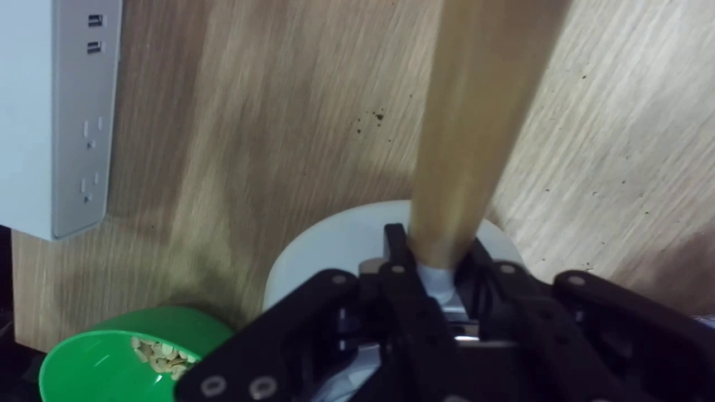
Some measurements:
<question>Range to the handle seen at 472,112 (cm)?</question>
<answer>9.7</answer>
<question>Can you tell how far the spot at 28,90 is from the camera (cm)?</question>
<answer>19.4</answer>
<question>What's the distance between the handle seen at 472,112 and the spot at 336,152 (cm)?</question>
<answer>16.0</answer>
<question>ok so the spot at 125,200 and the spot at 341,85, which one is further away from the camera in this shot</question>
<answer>spot at 125,200</answer>
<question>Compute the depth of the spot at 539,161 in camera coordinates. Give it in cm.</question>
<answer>24.1</answer>
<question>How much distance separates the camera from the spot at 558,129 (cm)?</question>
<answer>23.3</answer>
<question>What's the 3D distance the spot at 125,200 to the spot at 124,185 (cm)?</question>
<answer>1.1</answer>
